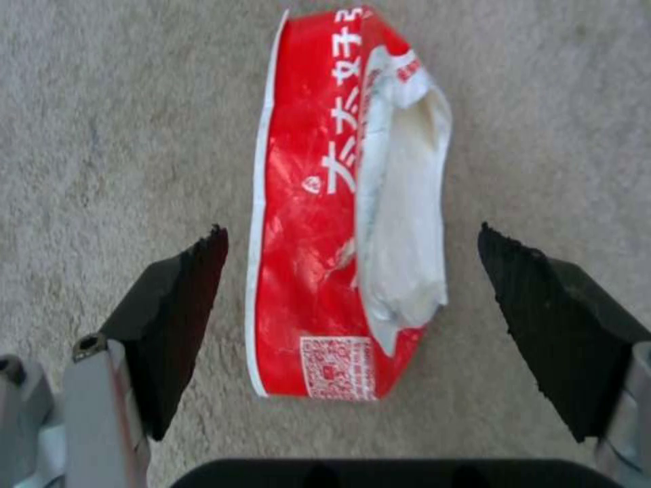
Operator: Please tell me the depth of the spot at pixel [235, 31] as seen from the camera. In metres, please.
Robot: 0.21 metres from the camera.
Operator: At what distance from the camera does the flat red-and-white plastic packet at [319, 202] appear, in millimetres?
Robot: Depth: 165 millimetres.
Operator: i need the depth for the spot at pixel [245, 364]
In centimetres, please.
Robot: Depth: 19 centimetres.
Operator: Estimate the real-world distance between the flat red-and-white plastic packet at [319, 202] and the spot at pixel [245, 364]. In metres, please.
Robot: Approximately 0.08 metres.
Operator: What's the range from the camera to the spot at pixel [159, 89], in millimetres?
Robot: Maybe 214 millimetres.
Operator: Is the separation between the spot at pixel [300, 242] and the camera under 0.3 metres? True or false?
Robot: True
